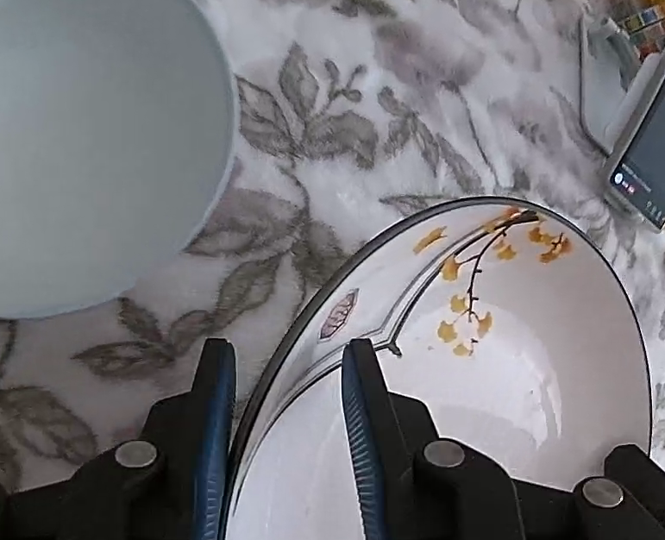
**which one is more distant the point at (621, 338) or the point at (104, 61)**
The point at (621, 338).

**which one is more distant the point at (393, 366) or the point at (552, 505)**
The point at (393, 366).

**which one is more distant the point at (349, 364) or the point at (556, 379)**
The point at (556, 379).

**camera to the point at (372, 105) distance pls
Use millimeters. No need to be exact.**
230 millimeters.

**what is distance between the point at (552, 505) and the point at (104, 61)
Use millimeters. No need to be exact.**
170 millimeters.

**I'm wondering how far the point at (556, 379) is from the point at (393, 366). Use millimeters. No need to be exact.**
75 millimeters.

